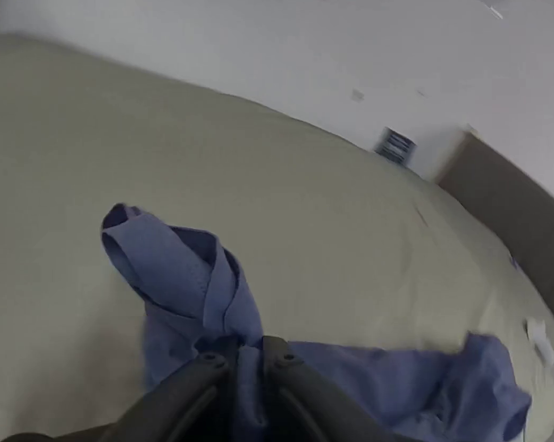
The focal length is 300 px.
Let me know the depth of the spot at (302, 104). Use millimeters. 1132 mm.
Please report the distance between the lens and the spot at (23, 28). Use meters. 0.726 m.
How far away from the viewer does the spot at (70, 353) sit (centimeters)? 18.5 cm.
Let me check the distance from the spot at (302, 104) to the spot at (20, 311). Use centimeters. 113.7 cm.
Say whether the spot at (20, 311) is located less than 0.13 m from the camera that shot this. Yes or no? No.
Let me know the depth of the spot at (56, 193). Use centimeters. 29.7 cm.
